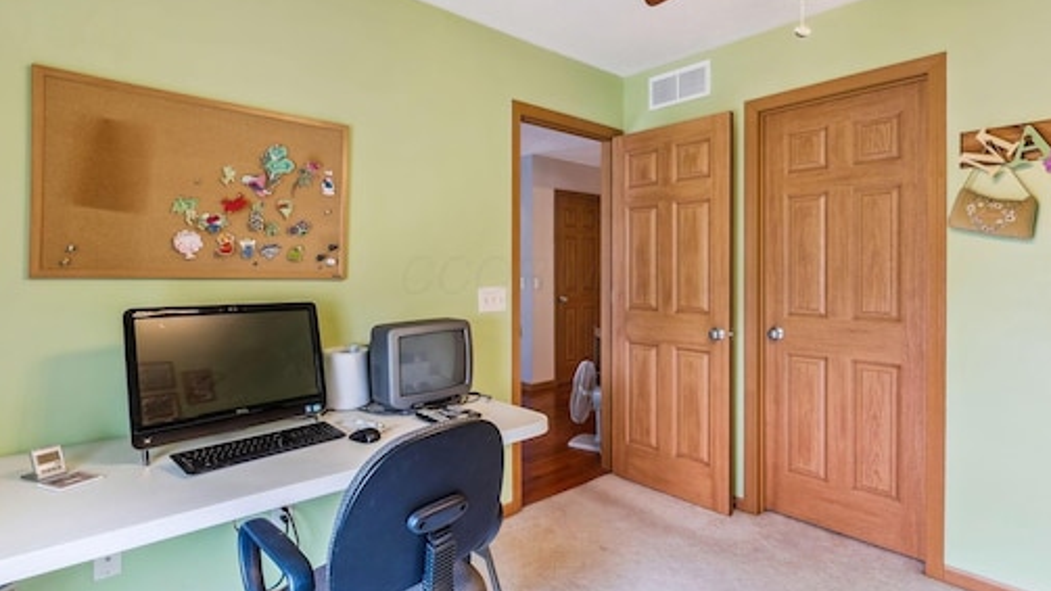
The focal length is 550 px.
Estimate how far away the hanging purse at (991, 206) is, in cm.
207.4
